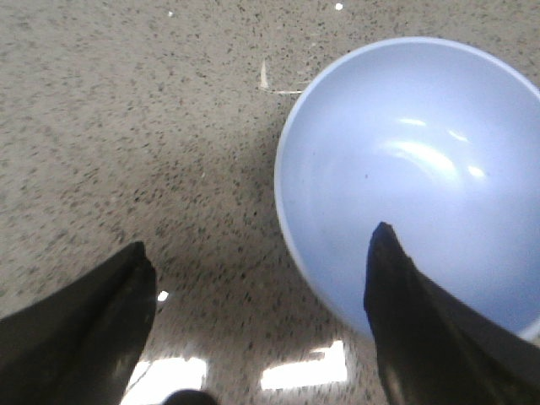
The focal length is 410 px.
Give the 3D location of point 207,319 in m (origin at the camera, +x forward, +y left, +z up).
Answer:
(0.204, 0.031, -0.067)

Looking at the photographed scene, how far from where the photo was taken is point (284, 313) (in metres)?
0.207

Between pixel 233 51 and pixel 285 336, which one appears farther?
pixel 233 51

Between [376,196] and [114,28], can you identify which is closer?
[376,196]

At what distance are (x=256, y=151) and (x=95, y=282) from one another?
0.148m

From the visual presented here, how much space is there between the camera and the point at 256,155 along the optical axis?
0.227 meters

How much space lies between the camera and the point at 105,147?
22.2 cm

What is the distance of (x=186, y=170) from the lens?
0.727ft

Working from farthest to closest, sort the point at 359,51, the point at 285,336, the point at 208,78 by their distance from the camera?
the point at 208,78
the point at 285,336
the point at 359,51

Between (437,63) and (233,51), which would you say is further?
(233,51)

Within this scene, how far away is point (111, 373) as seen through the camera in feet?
0.288

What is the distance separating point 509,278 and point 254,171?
13.0cm

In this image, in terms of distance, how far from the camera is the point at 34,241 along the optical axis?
20.7cm

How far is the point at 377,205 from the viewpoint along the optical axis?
217 millimetres

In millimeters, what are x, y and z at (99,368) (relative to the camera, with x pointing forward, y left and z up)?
(82, 34, -36)

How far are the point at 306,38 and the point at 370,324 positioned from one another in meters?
0.184

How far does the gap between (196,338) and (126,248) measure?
112 mm

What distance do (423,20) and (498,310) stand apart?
17.3 centimetres

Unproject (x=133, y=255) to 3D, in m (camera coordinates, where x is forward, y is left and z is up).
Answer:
(0.100, 0.033, -0.017)

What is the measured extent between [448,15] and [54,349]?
10.68 inches

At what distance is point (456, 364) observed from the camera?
75mm

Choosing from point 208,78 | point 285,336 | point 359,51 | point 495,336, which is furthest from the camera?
point 208,78

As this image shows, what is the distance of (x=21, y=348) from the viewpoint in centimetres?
6.5
